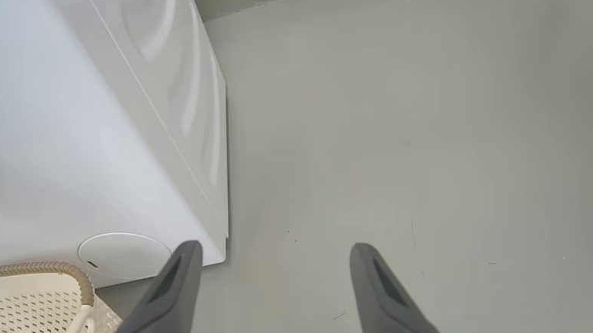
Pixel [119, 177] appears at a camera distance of 32.9 cm.
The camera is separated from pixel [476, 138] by 53.0 cm.
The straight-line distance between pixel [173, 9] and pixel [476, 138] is 42.6 cm.
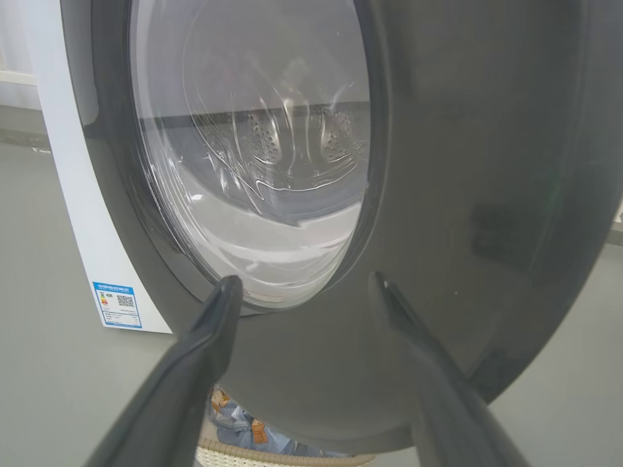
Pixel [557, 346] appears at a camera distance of 74.2 cm.
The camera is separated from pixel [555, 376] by 67.2 cm.
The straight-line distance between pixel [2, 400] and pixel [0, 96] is 126.4 cm.
